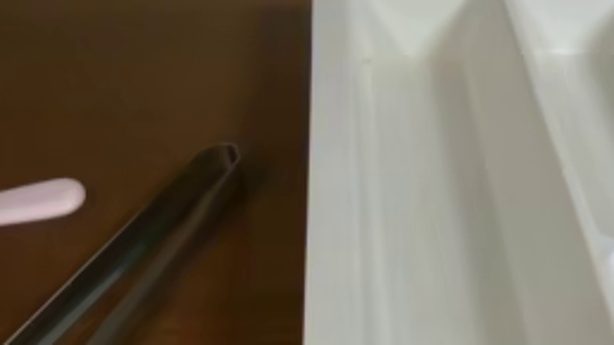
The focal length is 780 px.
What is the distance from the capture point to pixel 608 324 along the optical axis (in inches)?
8.81

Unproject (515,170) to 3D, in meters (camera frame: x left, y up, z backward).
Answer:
(-0.087, 0.001, -0.322)

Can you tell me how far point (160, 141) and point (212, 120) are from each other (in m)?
0.029

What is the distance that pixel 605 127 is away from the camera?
37.2 centimetres

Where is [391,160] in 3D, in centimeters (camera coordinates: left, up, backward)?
(-4.0, 0.5, -36.1)

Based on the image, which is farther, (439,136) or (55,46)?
(55,46)

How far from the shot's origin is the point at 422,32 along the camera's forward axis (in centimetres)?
41.6

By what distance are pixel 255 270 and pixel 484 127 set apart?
0.133 meters

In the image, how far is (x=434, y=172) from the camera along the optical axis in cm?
35.3

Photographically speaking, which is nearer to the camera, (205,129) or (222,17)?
(205,129)

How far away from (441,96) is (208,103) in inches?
4.68

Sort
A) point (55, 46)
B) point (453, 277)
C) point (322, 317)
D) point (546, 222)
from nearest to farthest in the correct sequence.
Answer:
point (322, 317)
point (546, 222)
point (453, 277)
point (55, 46)

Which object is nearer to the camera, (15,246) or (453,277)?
(453,277)

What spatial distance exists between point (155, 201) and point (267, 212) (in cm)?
5.0

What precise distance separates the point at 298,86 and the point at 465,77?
0.086 m

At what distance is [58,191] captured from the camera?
34.8 centimetres

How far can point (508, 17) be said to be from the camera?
0.367 meters

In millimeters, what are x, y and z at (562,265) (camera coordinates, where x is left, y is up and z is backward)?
(-88, -32, -260)

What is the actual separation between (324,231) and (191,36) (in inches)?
9.11

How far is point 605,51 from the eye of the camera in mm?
412

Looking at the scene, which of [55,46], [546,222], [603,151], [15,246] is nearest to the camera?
[546,222]

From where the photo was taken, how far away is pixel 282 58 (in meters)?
0.432

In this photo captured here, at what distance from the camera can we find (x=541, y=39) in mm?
417
